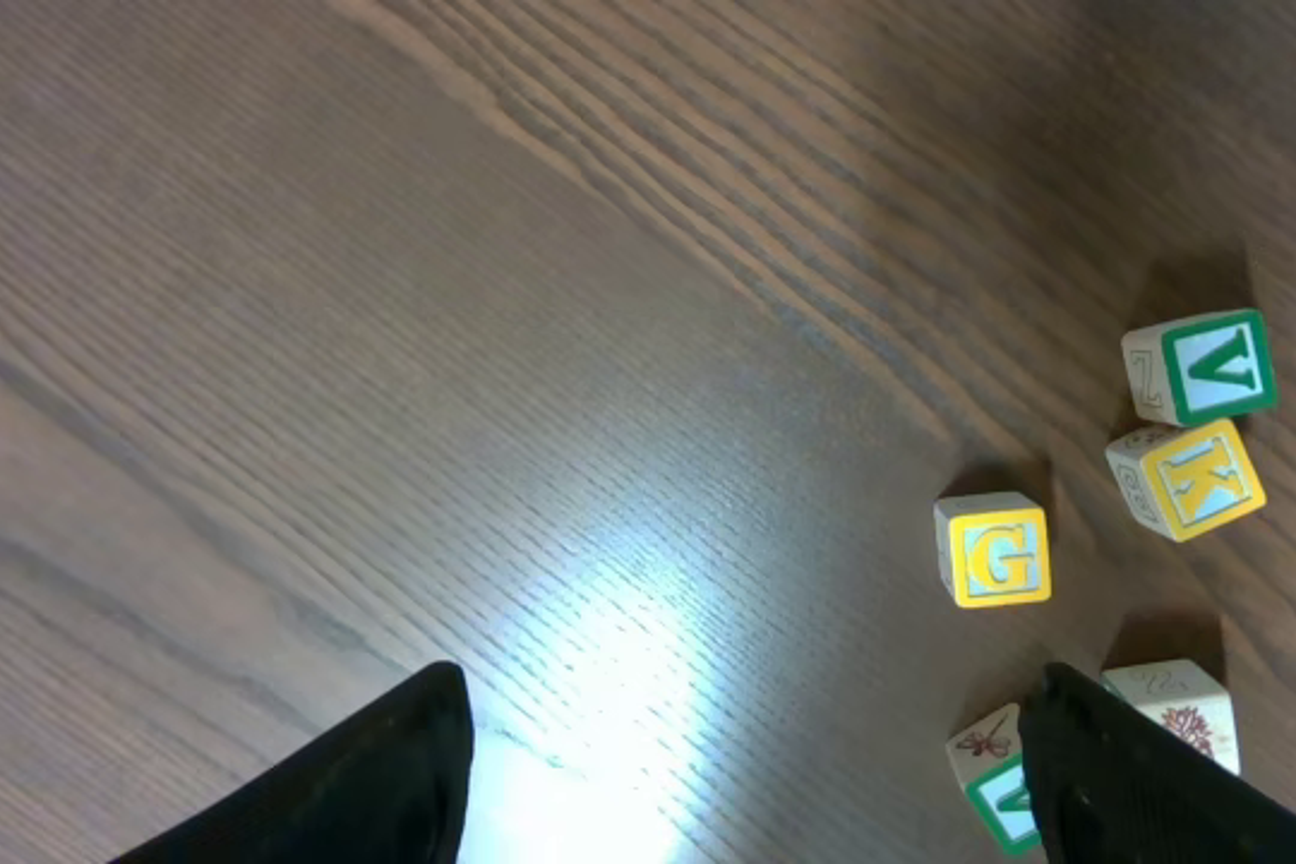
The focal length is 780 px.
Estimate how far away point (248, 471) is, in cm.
29.6
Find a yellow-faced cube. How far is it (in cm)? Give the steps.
Position in the image: (992, 531)
Endpoints: (938, 555), (1048, 544)
Span in pixels = √((1048 − 938)² + (555 − 544)²) = 111 px
Physical span ≈ 3.4 cm
Distance = focal length × physical span ÷ span in pixels = 780 × 3.4 ÷ 111 = 23.9 cm
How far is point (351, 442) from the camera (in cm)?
29.1
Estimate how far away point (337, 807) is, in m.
0.066
